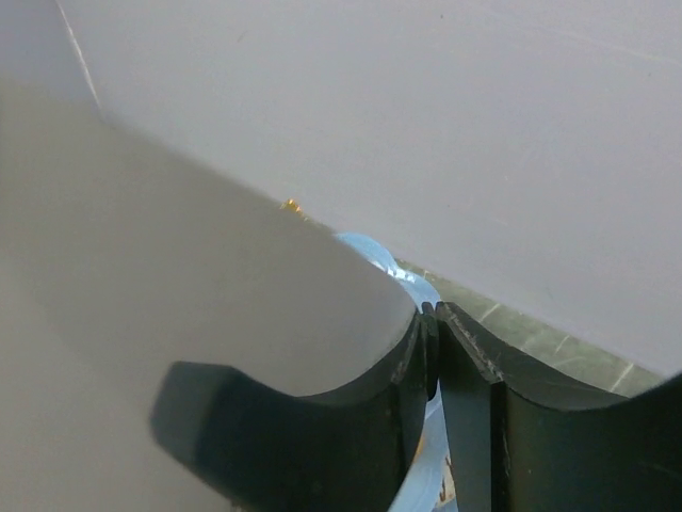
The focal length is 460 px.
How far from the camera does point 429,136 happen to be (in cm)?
43.5

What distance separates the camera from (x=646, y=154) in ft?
1.10

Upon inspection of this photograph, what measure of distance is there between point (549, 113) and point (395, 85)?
138 millimetres

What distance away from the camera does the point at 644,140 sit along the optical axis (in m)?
0.33

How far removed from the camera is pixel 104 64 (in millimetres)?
653

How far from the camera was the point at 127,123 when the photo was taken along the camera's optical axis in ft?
2.36

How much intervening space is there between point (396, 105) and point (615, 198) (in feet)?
0.69

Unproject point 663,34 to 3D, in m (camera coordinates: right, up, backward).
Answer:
(0.207, 0.142, -0.280)

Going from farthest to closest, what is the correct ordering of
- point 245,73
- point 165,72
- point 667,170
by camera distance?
point 165,72, point 245,73, point 667,170

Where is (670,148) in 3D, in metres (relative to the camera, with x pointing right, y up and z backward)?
(0.244, 0.079, -0.323)

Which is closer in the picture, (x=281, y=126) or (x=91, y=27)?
(x=281, y=126)

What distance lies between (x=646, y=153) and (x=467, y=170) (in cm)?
15.1

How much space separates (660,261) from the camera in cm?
38.6

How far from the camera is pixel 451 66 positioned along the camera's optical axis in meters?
0.38

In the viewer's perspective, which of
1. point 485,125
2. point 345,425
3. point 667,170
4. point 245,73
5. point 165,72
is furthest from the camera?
point 165,72

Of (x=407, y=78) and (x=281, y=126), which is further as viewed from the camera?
(x=281, y=126)

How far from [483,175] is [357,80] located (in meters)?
0.15

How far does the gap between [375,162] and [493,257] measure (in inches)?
6.44

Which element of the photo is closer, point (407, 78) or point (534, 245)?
point (407, 78)

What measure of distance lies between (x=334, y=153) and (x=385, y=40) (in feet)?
0.50

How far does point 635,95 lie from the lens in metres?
0.31

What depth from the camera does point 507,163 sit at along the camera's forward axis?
40.8 cm

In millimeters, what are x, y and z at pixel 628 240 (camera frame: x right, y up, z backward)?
(254, 14, -390)
